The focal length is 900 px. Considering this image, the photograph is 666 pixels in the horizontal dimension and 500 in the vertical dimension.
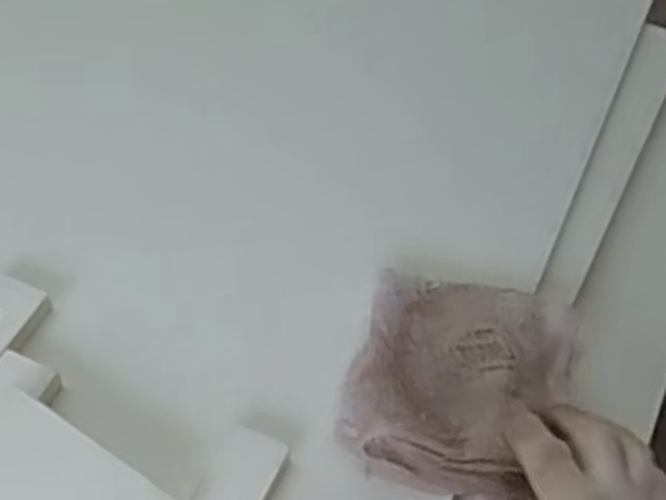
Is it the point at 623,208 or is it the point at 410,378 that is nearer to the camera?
the point at 410,378

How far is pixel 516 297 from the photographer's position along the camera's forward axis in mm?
637

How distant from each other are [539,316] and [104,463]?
1.016 feet

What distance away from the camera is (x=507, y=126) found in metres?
0.810

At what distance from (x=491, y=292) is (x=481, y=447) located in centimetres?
11.8

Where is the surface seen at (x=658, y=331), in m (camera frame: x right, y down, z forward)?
(0.257, 0.065, 0.723)

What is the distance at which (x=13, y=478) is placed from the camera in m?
0.527

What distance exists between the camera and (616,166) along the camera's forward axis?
2.531 ft

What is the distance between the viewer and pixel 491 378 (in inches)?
23.53

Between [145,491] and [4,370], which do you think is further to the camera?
[4,370]

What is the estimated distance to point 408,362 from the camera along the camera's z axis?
59.7 centimetres

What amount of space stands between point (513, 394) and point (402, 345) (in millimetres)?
78

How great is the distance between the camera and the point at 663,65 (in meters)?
0.854

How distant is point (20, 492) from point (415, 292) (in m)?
0.286

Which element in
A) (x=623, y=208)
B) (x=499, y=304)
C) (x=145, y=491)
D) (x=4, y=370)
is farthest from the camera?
(x=623, y=208)

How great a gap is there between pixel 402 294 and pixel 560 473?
0.571ft

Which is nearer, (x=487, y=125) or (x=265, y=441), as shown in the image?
(x=265, y=441)

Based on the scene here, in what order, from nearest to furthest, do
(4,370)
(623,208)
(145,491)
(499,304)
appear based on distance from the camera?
(145,491), (4,370), (499,304), (623,208)

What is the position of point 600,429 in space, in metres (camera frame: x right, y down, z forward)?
(0.150, 0.101, 0.511)

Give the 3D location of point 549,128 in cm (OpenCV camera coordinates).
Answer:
(18.8, -10.6, 79.5)

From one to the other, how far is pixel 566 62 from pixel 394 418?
16.44 inches

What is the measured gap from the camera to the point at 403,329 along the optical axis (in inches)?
23.95

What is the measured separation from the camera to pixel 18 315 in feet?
1.964
